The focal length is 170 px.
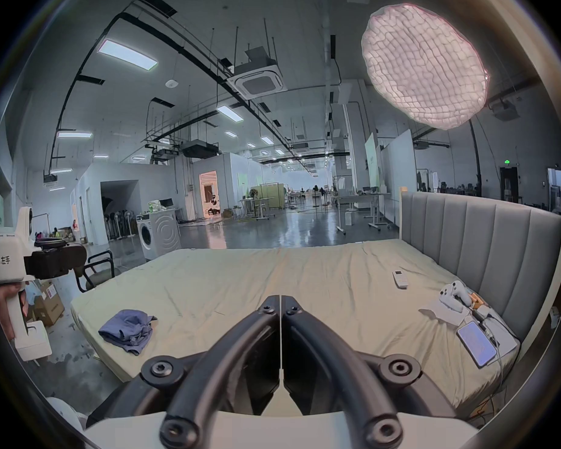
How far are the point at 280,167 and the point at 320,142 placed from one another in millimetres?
2362

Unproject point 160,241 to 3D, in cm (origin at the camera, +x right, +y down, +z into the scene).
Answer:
(-203.0, 29.7, 245.8)

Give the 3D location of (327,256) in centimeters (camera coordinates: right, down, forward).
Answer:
(29.1, 19.5, 102.5)

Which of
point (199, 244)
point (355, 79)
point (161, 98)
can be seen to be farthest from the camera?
point (355, 79)

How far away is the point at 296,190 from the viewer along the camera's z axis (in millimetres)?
7584

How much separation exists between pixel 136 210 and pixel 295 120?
8.536 meters

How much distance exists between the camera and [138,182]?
557.0 centimetres

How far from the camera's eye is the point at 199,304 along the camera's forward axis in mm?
615

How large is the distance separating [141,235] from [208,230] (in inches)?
110.40

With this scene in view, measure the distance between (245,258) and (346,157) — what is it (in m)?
7.371

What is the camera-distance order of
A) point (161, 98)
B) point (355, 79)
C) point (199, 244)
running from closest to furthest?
point (199, 244) → point (161, 98) → point (355, 79)

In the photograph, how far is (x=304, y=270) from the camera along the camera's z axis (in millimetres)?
870

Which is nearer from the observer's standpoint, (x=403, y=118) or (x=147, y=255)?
(x=147, y=255)

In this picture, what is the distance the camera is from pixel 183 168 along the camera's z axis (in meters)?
7.036

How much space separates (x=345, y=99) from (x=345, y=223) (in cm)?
356.8

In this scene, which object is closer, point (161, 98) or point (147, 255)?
point (147, 255)

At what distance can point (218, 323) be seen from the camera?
50.1cm

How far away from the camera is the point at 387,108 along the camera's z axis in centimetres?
534.2

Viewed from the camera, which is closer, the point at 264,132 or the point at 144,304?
the point at 144,304

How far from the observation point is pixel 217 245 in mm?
3474

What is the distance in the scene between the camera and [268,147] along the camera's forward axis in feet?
25.897

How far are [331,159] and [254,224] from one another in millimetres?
4574

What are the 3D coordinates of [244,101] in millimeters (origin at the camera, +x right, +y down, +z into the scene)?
(-1020, -3517, 4066)
